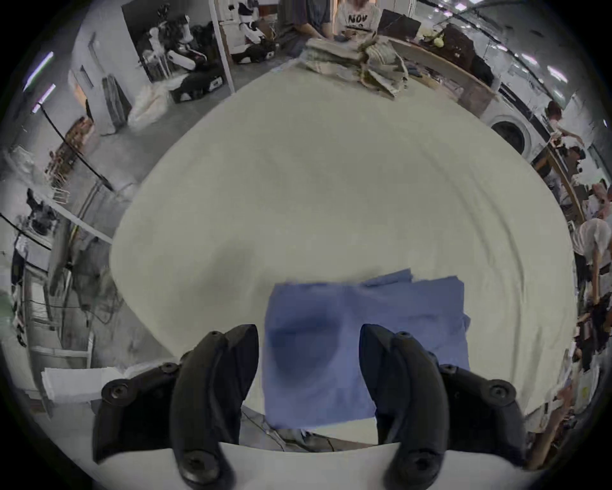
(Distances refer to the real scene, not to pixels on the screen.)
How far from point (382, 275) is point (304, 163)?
7.84 inches

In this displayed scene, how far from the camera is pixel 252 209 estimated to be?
24.0cm

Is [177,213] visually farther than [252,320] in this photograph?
Yes

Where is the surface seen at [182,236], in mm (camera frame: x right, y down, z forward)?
(-183, -14, 229)

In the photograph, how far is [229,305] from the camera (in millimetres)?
202

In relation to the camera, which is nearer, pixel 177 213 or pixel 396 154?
pixel 177 213

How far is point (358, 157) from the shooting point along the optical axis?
27.1 centimetres

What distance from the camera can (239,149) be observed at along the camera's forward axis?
27.9 cm

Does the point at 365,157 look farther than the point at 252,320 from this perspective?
Yes

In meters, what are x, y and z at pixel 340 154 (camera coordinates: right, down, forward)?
(0.056, -0.150, 0.272)

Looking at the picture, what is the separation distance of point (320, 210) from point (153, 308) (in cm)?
28.5

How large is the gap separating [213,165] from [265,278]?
219mm

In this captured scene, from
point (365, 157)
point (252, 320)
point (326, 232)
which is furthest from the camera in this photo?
point (365, 157)

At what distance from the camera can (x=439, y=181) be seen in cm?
26.0

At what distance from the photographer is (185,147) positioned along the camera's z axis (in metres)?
0.29

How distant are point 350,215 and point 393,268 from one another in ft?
0.29

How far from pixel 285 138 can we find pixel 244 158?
8.0 cm

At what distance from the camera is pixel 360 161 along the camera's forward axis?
0.27 meters

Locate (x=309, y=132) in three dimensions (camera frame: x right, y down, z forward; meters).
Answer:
(0.005, -0.208, 0.291)

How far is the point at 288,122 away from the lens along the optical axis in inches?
11.88

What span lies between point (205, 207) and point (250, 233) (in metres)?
0.09

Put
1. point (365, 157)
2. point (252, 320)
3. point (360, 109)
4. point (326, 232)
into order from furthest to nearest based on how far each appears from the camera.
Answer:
1. point (360, 109)
2. point (365, 157)
3. point (326, 232)
4. point (252, 320)

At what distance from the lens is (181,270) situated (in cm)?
21.4
